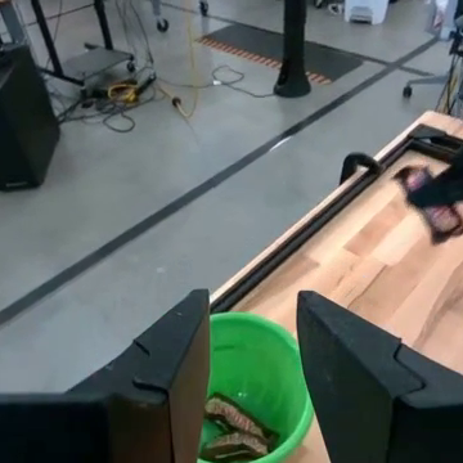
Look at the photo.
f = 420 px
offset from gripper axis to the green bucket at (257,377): 3.8 cm right and 28.0 cm down
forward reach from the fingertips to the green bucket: 32.1 cm
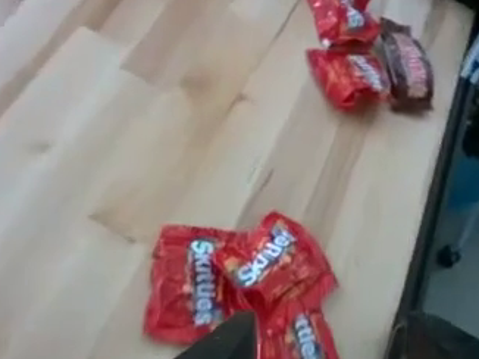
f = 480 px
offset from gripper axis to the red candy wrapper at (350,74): 4.1 cm right and 5.7 cm up
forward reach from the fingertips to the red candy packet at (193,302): 18.7 cm
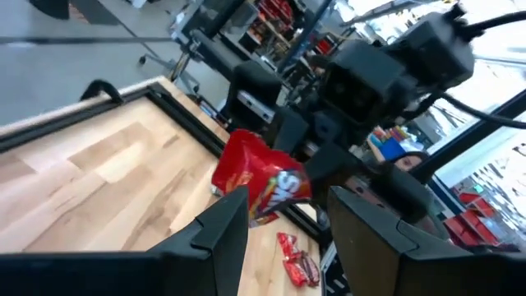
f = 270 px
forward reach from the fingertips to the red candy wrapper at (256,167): 4.4 cm
